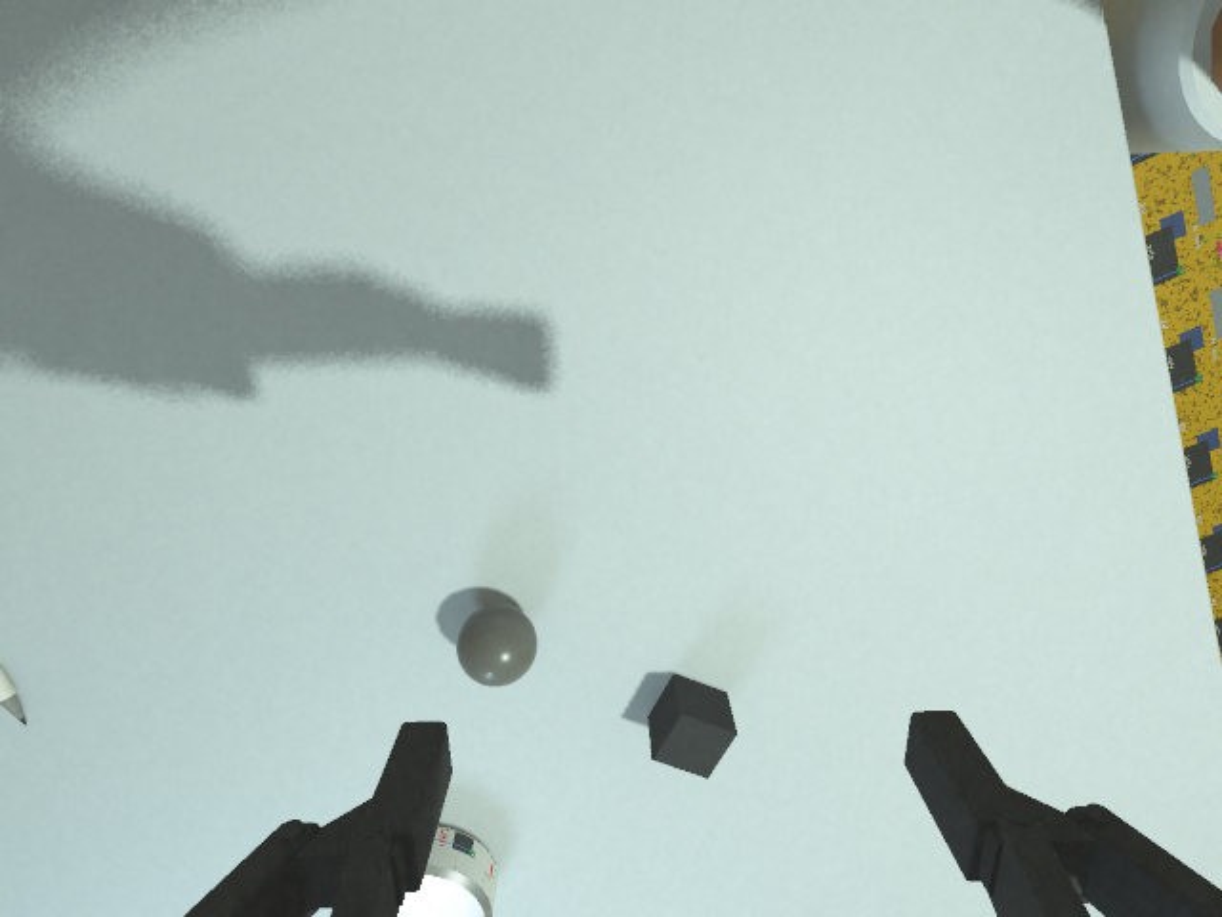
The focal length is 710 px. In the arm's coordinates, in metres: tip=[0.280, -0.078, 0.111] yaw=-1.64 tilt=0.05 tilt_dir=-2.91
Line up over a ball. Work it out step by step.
Ball: at (497, 644)
Spot straight below the gripper: (634, 437)
Offset right in the picture ≈ -0.072 m
Offset up in the picture ≈ -0.095 m
Picture right, in the arm's axes = (cos(yaw), sin(yaw)) = (cos(-1.64), sin(-1.64)) = (-0.069, -0.998)
Picture up, in the arm's axes = (-sin(yaw), cos(yaw)) = (0.998, -0.069)
Move = offset right * picture right + offset up * picture up = -0.072 * (-0.069, -0.998) + (-0.095) * (0.998, -0.069) = (-0.090, 0.078) m
New position = tip + move = (0.280, -0.078) + (-0.090, 0.078) = (0.190, 0.000) m
Length of the move = sqrt((-0.090)^2 + 0.078^2) = 0.119 m
Lined up to begin with (within 0.02 m)? 0.119 >= 0.02, so no
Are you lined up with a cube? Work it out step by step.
Cube: at (692, 726)
Spot straight below the gripper: (634, 437)
Offset right in the picture ≈ 0.028 m
Offset up in the picture ≈ -0.154 m
Picture right, in the arm's axes = (cos(yaw), sin(yaw)) = (cos(-1.64), sin(-1.64)) = (-0.069, -0.998)
Picture up, in the arm's axes = (-sin(yaw), cos(yaw)) = (0.998, -0.069)
Move = offset right * picture right + offset up * picture up = 0.028 * (-0.069, -0.998) + (-0.154) * (0.998, -0.069) = (-0.156, -0.017) m
New position = tip + move = (0.280, -0.078) + (-0.156, -0.017) = (0.124, -0.095) m
Length of the move = sqrt((-0.156)^2 + (-0.017)^2) = 0.157 m
Lined up (within 0.02 m)? 0.157 >= 0.02, so no
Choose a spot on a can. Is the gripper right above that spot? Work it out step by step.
Can: at (455, 879)
Spot straight below the gripper: (634, 437)
Offset right in the picture ≈ -0.112 m
Offset up in the picture ≈ -0.266 m
Picture right, in the arm's axes = (cos(yaw), sin(yaw)) = (cos(-1.64), sin(-1.64)) = (-0.069, -0.998)
Picture up, in the arm's axes = (-sin(yaw), cos(yaw)) = (0.998, -0.069)
Move = offset right * picture right + offset up * picture up = -0.112 * (-0.069, -0.998) + (-0.266) * (0.998, -0.069) = (-0.258, 0.130) m
New position = tip + move = (0.280, -0.078) + (-0.258, 0.130) = (0.022, 0.052) m
Length of the move = sqrt((-0.258)^2 + 0.130^2) = 0.289 m
Lined up (within 0.02 m)? 0.289 >= 0.02, so no
